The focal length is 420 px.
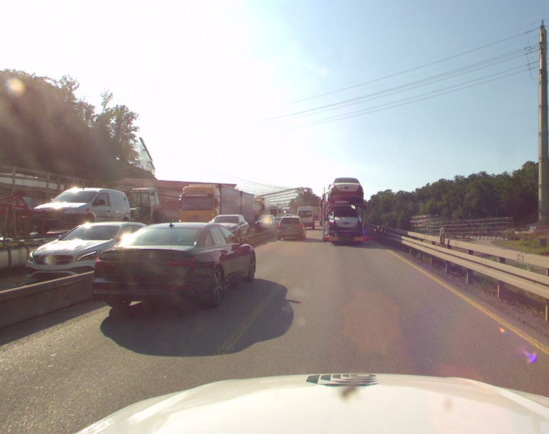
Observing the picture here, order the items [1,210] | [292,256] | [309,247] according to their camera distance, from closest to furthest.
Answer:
1. [1,210]
2. [292,256]
3. [309,247]

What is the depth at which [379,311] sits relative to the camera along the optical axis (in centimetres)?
662

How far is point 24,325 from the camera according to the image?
6.65 meters

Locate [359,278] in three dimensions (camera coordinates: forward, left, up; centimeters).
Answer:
(1027, -217, -150)

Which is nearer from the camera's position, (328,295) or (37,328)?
(37,328)

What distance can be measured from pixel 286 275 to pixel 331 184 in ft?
49.4

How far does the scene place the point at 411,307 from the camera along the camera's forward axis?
266 inches

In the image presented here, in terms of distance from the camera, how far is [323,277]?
10647mm

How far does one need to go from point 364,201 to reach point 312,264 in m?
10.4

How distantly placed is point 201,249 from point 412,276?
5.73m

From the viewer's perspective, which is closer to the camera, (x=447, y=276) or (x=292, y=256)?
(x=447, y=276)

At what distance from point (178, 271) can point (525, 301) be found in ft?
21.2

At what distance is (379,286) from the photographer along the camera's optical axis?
29.6 feet

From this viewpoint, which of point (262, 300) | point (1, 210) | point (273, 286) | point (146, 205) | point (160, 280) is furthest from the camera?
point (146, 205)

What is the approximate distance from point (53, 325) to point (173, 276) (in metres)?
1.71

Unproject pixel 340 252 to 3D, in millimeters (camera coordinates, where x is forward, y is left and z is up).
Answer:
(17883, -2954, -1507)

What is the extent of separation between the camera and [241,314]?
673 centimetres

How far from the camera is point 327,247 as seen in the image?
68.0 feet

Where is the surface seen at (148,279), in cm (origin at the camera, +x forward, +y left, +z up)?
(597, 160, -82)

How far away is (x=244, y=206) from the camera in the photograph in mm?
42905

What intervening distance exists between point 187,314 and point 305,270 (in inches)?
259

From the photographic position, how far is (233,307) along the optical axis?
7.36 m
